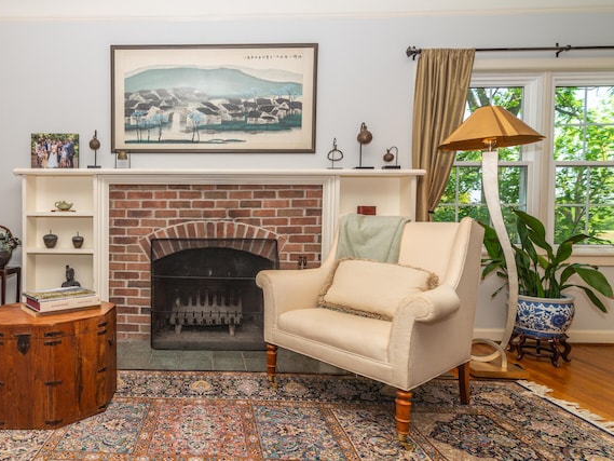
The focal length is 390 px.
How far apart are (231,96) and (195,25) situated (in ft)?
2.07

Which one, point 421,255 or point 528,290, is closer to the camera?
point 421,255

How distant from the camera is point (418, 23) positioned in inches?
121

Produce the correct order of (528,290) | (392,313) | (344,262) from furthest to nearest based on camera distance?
1. (528,290)
2. (344,262)
3. (392,313)

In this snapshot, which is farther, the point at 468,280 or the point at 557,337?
the point at 557,337

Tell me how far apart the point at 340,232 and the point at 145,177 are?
1557 mm

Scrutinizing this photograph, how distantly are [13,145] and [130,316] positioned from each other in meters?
1.68

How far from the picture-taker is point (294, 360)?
8.73ft

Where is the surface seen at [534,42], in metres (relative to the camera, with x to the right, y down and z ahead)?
(1.81, -1.49, 3.08)

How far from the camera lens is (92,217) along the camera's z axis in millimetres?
2985

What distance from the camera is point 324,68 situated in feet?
10.1

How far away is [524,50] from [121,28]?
3.18 metres

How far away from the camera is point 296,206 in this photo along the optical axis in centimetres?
301

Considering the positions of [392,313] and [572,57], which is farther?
[572,57]

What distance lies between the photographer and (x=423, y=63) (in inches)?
119

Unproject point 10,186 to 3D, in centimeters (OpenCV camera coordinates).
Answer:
(-240, -36, 309)

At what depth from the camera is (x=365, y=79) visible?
310 centimetres

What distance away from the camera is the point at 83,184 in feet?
10.2

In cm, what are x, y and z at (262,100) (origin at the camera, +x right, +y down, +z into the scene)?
(-35, -104, 308)

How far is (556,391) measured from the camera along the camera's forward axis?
88.4 inches

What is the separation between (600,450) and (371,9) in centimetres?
313

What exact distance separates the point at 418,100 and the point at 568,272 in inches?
65.3

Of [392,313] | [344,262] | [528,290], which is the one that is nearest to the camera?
[392,313]
